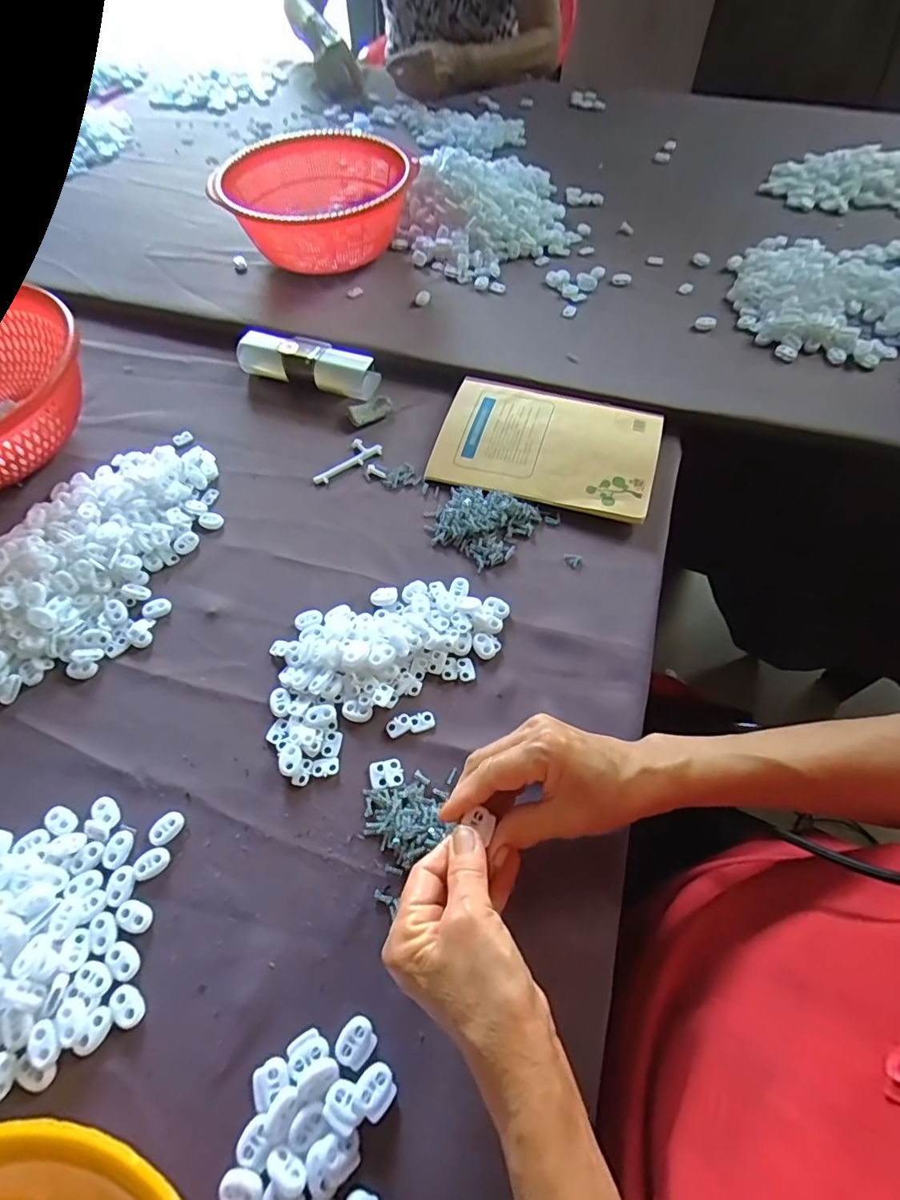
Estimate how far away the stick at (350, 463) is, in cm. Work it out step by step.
Opposite edges: (314, 485), (380, 445)
Physical size: about 7.6 cm
Size in the image = sqrt((380 - 314)^2 + (485 - 445)^2) = 77 px
Focal length: about 530 px
Depth = focal length * physical size / size in the image = 530 * 7.6 / 77 = 52.3 cm
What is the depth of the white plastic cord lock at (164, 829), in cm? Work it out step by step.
Opposite edges: (181, 813), (150, 844)
Physical size: about 2.9 cm
Size in the image = sqrt((181 - 150)^2 + (844 - 813)^2) = 44 px
Depth = focal length * physical size / size in the image = 530 * 2.9 / 44 = 34.9 cm
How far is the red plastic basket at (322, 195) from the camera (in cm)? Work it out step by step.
Opposite edges: (206, 187), (408, 187)
Physical size: about 25.8 cm
Size in the image = 408 - 206 = 202 px
Depth = focal length * physical size / size in the image = 530 * 25.8 / 202 = 67.7 cm
